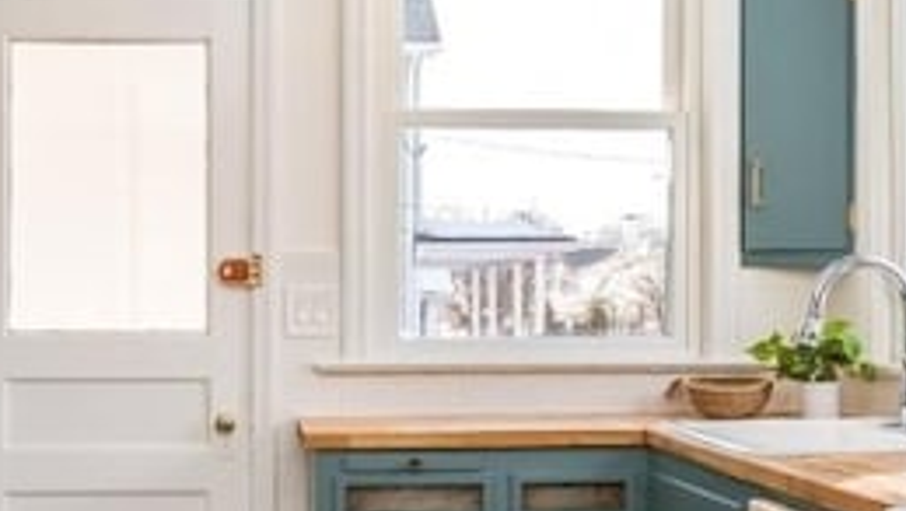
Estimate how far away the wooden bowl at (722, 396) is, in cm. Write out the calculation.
Edges: (682, 391), (774, 390)
True size ≈ 23.5 cm
Size in pixels = √((774 - 682)² + (391 - 390)²) = 92 px
Focal length ≈ 1370 px
Distance from the camera = focal length × true size / size in pixels = 1370 × 23.5 / 92 = 349.9 cm
